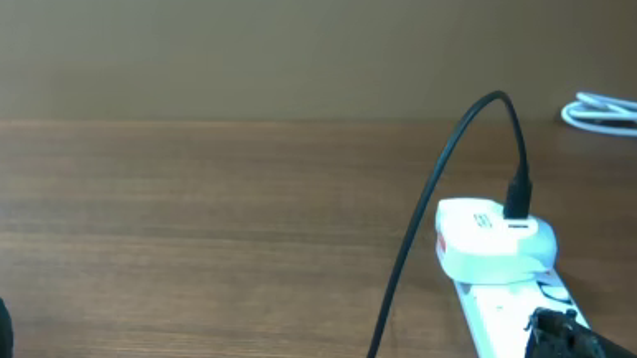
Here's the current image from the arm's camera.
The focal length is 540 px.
The z-distance from the camera to the white adapter at (497, 249) is 32.9 cm.
To line the gripper up with the white adapter at (497, 249), it needs to move 13.9 cm right.
